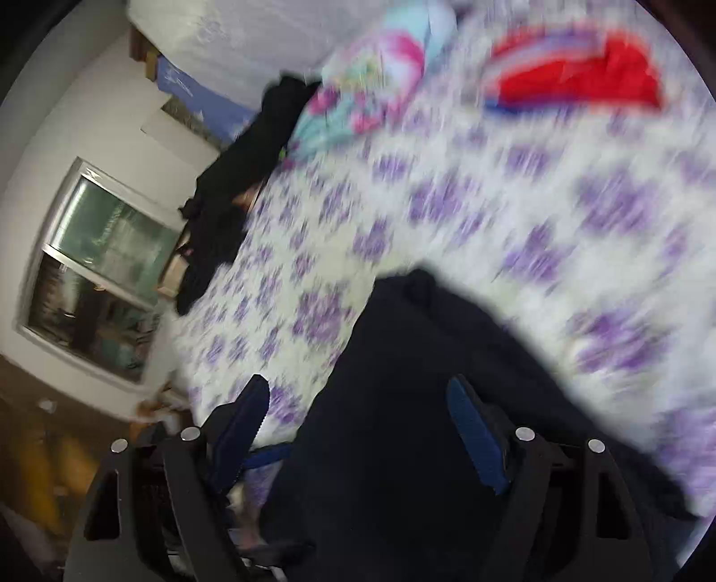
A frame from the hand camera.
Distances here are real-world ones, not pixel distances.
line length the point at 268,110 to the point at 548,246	580 mm.
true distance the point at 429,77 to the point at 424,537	576 mm.
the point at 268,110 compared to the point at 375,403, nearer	The point at 375,403.
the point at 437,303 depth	177 mm.
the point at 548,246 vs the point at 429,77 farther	The point at 429,77.
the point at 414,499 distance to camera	118 mm.
